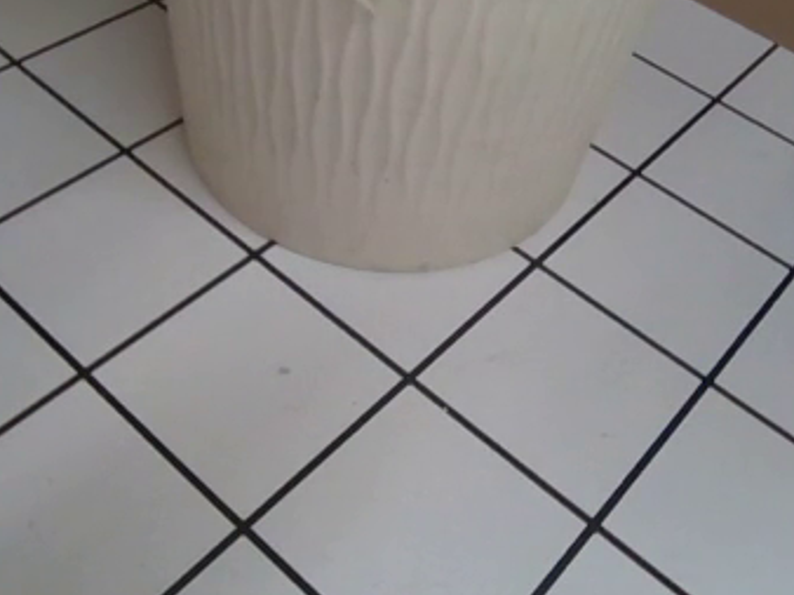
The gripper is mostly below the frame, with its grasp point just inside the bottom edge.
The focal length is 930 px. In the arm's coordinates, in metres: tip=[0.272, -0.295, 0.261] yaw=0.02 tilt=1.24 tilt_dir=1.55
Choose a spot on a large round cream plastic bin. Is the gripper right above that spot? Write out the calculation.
Large round cream plastic bin: pixel (393, 104)
Spot straight below the gripper: below the image
Error right in the image ≈ 0.015 m
Error up in the image ≈ 0.273 m
Image right, in the arm's axes = (cos(yaw), sin(yaw)) = (cos(0.02), sin(0.02)) = (1.000, 0.020)
Image up, in the arm's axes = (-sin(yaw), cos(yaw)) = (-0.020, 1.000)
Move = error right * image right + error up * image up = 0.015 * (1.000, 0.020) + 0.273 * (-0.020, 1.000) = (0.010, 0.273) m
Goal = tip + move = (0.272, -0.295) + (0.010, 0.273) = (0.282, -0.022) m
Length of the move = sqrt(0.010^2 + 0.273^2) = 0.273 m
Lined up (within 0.02 m)? 0.273 >= 0.02, so no
